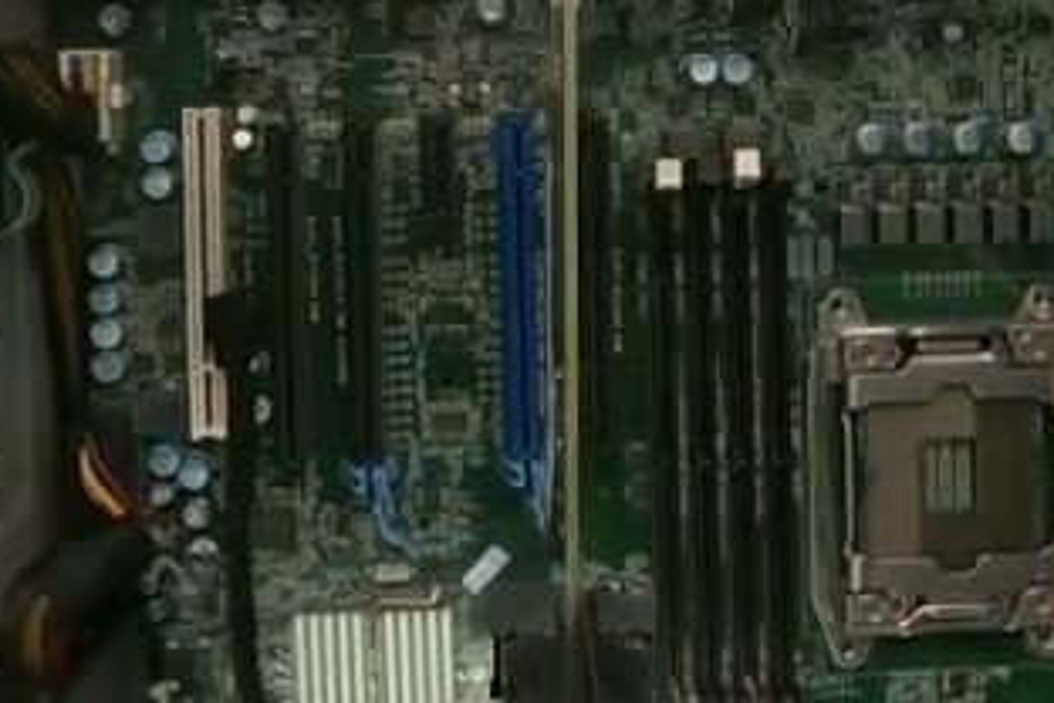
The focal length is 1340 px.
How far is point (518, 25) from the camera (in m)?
0.36
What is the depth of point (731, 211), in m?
0.36
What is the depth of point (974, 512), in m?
0.36
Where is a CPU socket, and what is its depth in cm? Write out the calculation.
Pixel: (944, 474)
Edges: (942, 326), (951, 633)
Size in pixels = √((951 − 942)² + (633 − 326)²) = 307 px
Physical size ≈ 8.3 cm
Depth = focal length × physical size / size in pixels = 1340 × 8.3 / 307 = 36.2 cm
